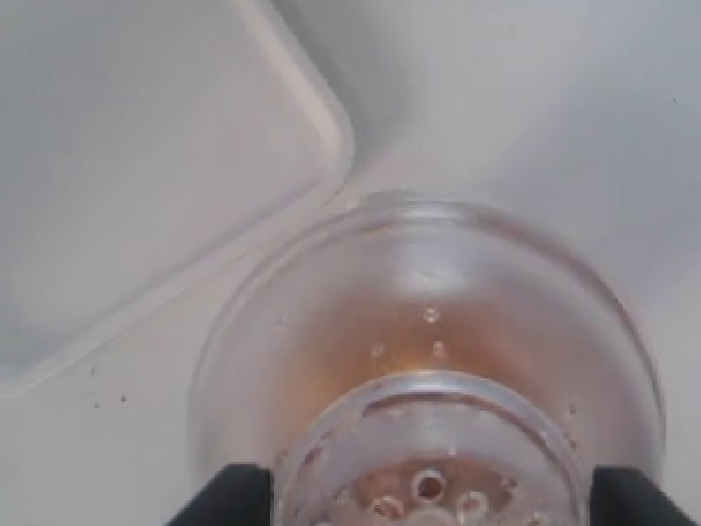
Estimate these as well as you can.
Where along the depth axis is the surface at (x=403, y=431), counting from the camera, in mm?

around 127 mm

The surface at (x=376, y=465) is how far from the camera, in mm?

around 125 mm

Say how far the surface at (x=470, y=13) is from the surface at (x=376, y=465). (in mm)

around 280 mm

